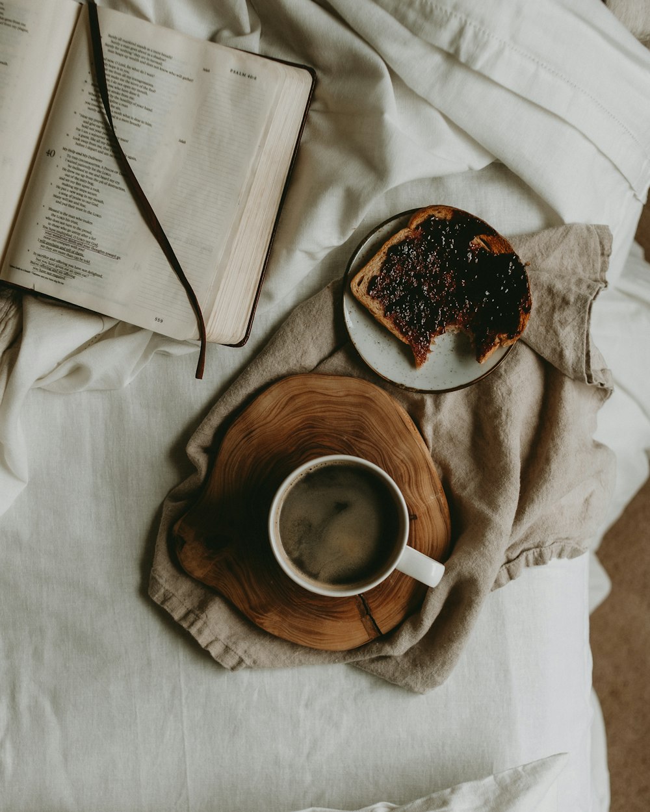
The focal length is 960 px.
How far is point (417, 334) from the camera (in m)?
0.674
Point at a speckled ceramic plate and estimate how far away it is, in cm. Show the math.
Position in the image: (395, 351)
Edges: (350, 260), (454, 389)
Apparent size = √((454 − 350)² + (389 − 260)²) = 166 px
Physical size ≈ 11.6 cm
Depth = focal length × physical size / apparent size = 960 × 11.6 / 166 = 67.1 cm
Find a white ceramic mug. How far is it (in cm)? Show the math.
Position in the image: (344, 529)
Edges: (276, 493), (441, 577)
Apparent size = √((441 − 276)² + (577 − 493)²) = 185 px
Physical size ≈ 12.3 cm
Depth = focal length × physical size / apparent size = 960 × 12.3 / 185 = 63.8 cm
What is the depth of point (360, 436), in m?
0.677
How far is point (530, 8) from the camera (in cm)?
65.9
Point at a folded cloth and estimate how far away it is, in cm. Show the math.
Position in the image: (471, 448)
Edges: (211, 653), (608, 256)
Apparent size = √((608 − 211)² + (653 − 256)²) = 561 px
Physical size ≈ 40.0 cm
Depth = focal length × physical size / apparent size = 960 × 40.0 / 561 = 68.4 cm
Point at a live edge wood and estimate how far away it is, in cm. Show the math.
Position in the image: (255, 481)
Edges: (262, 627), (357, 379)
Apparent size = √((357 − 262)² + (627 − 379)²) = 266 px
Physical size ≈ 18.7 cm
Depth = focal length × physical size / apparent size = 960 × 18.7 / 266 = 67.5 cm
